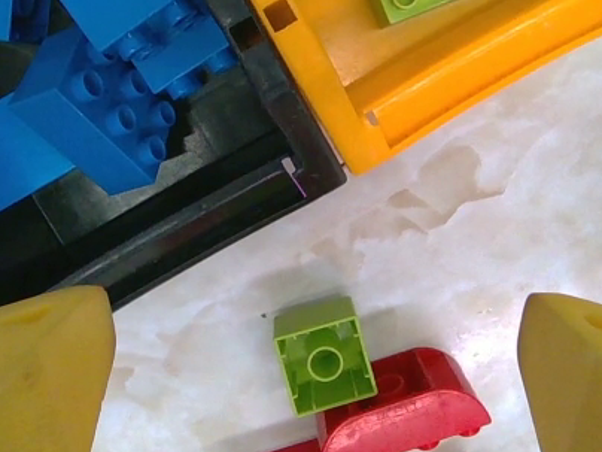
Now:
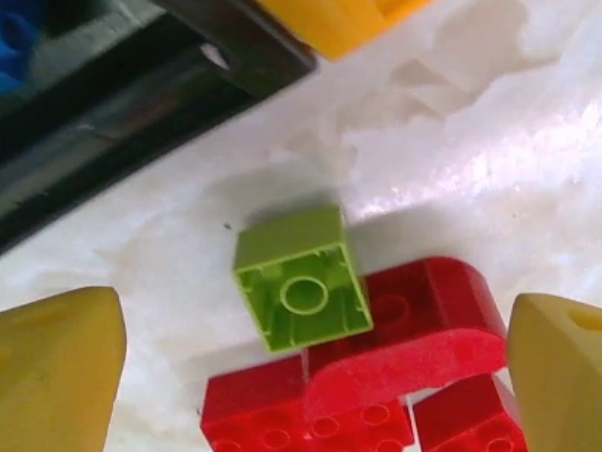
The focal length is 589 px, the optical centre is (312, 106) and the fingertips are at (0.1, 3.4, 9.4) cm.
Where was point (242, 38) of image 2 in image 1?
[312, 150]
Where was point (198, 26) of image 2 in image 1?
[292, 140]
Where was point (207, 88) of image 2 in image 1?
[276, 190]
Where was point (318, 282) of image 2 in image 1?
[337, 352]
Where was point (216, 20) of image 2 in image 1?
[303, 137]
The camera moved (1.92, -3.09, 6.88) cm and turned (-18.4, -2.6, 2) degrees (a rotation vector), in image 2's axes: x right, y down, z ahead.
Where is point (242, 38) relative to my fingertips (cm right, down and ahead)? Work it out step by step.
Same point in image 1: (312, 150)
Lens distortion: small
With the camera's turn undone = (312, 150) rotated by (18.4, 2.6, -2) degrees = (338, -43)
Shift in x = 338 - 242 = 96 px
Pixels from centre = 338 - 312 = 26 px
Depth = (focal length * move right - pixels from centre * move ahead) / shift = (589 * 1.92 - 26 * 6.88) / 96 = (1130.88 - 178.88) / 96 = 952 / 96 = 9.9 cm
Right of the camera = (x - centre x) * depth / focal length = (242 - 312) * 9.9 / 589 = -1.2 cm
Down from the camera = (y - centre y) * depth / focal length = (38 - 106) * 9.9 / 589 = -1.1 cm
Offset = (right, down, depth) - fingertips = (-1.2, -1.1, 9.9) - (0.1, 3.4, 9.4) = (-1.3, -4.5, 0.5) cm
Between the fingers? no
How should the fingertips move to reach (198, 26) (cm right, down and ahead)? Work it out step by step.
Same point in image 1: (292, 140)
Lens distortion: small
With the camera's turn undone = (292, 140) rotated by (18.4, 2.6, -2) degrees = (317, -53)
Shift in x = 317 - 198 = 119 px
Pixels from centre = 317 - 312 = 5 px
Depth = (focal length * move right - pixels from centre * move ahead) / shift = (589 * 1.92 - 5 * 6.88) / 119 = (1130.88 - 34.4) / 119 = 1096.48 / 119 = 9.2 cm
Right of the camera = (x - centre x) * depth / focal length = (198 - 312) * 9.2 / 589 = -1.8 cm
Down from the camera = (y - centre y) * depth / focal length = (26 - 106) * 9.2 / 589 = -1.2 cm
Offset = (right, down, depth) - fingertips = (-1.8, -1.2, 9.2) - (0.1, 3.4, 9.4) = (-1.9, -4.6, -0.2) cm
Between the fingers? no
